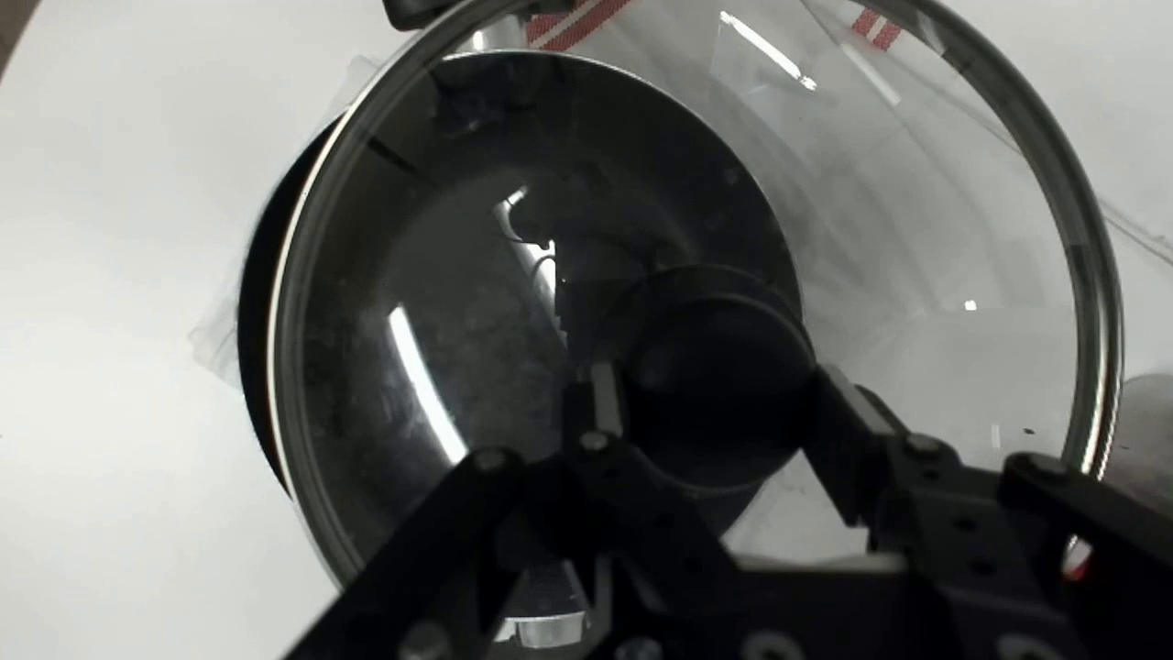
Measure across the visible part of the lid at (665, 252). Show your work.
Real span ≈ 24.5 cm
Opposite edges: (273, 310), (1090, 191)
Span in the image = sqrt((1090 - 273)^2 + (310 - 191)^2) = 826 px
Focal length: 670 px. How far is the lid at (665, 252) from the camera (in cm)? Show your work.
Depth = focal length * real span / span in the image = 670 * 24.5 / 826 = 19.9 cm
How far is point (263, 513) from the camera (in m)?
0.399
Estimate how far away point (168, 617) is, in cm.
40.3
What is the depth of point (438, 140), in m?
0.207
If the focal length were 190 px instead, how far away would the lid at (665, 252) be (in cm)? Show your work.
Depth = focal length * real span / span in the image = 190 * 24.5 / 826 = 5.6 cm
